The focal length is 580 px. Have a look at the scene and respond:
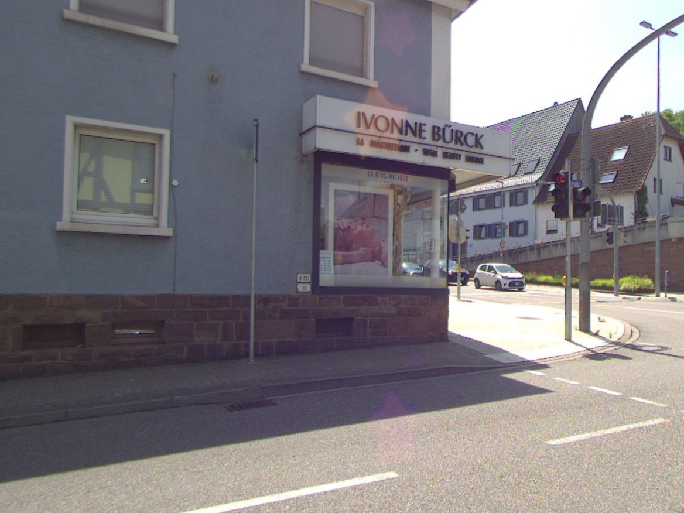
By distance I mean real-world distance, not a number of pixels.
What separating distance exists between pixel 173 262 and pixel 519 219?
48664 millimetres

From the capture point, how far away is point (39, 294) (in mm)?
7956

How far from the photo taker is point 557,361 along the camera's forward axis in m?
8.26

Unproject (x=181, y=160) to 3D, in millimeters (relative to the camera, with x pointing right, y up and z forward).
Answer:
(-2312, 1338, 8746)

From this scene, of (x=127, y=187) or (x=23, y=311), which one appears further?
(x=127, y=187)

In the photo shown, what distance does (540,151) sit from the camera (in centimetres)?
5301

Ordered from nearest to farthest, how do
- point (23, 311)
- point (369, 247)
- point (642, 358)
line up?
point (23, 311) → point (642, 358) → point (369, 247)

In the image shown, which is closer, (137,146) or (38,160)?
(38,160)

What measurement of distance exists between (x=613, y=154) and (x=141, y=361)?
152 ft

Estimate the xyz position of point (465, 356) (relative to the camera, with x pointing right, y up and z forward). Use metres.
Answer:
(1.92, -1.48, 8.75)

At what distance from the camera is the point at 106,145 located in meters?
8.52

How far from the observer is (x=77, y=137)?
838cm

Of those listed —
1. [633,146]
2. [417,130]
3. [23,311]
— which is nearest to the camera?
[23,311]

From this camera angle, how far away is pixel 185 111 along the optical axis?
8.78m

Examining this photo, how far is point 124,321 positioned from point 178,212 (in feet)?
5.42

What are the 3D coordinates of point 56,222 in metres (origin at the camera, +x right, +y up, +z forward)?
(-3.68, 0.43, 8.00)

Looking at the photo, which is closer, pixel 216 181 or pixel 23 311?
pixel 23 311

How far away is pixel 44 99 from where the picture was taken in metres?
7.97

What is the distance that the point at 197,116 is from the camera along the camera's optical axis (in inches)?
349

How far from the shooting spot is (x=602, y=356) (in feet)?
28.7

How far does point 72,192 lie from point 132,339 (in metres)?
2.08

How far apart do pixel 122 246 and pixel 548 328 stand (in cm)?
839

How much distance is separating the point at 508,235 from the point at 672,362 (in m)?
47.2
